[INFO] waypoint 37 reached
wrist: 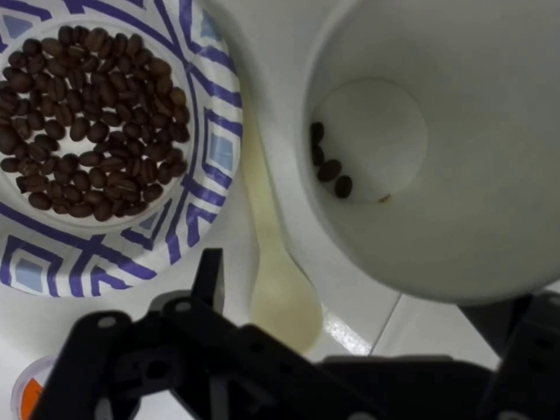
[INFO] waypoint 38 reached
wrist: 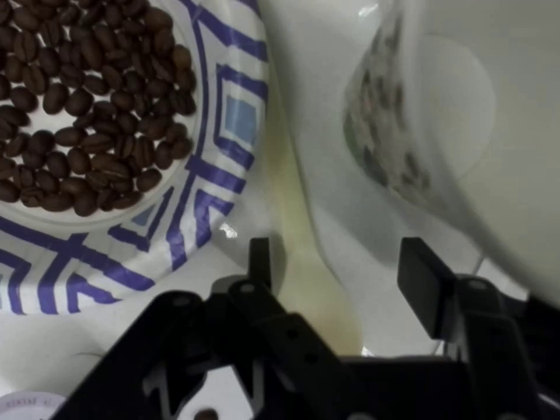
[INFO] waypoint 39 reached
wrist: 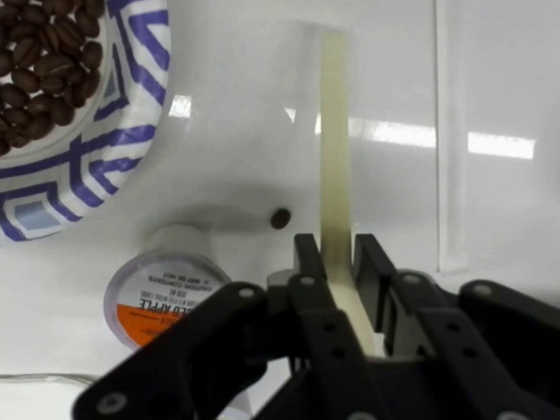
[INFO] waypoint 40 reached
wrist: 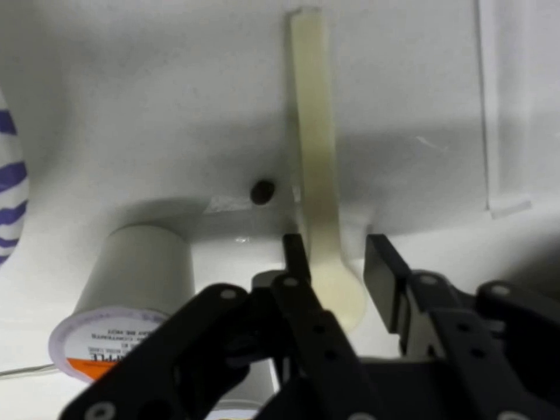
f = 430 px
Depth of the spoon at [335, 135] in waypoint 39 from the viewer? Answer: Approximately 17.7 cm.
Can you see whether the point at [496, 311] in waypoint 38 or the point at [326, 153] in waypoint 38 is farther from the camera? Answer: My answer is the point at [326, 153] in waypoint 38.
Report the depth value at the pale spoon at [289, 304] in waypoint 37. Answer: Estimated at 22.6 cm.
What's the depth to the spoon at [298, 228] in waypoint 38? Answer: Close to 17.4 cm.
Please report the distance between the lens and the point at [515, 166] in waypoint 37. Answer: It's 14.5 cm away.
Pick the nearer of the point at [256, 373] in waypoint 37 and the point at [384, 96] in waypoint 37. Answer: I'd say the point at [256, 373] in waypoint 37.
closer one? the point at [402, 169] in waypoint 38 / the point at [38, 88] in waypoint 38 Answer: The nearer one is the point at [402, 169] in waypoint 38.
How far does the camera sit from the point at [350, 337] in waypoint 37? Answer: Estimated at 23.1 cm.
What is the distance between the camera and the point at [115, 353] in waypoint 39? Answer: Depth: 21.9 cm.
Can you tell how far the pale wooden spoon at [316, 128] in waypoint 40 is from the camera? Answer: Estimated at 14.0 cm.
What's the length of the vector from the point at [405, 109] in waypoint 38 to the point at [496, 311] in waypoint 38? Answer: Looks like 6.8 cm.
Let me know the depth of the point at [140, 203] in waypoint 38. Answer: Roughly 16.9 cm from the viewpoint.
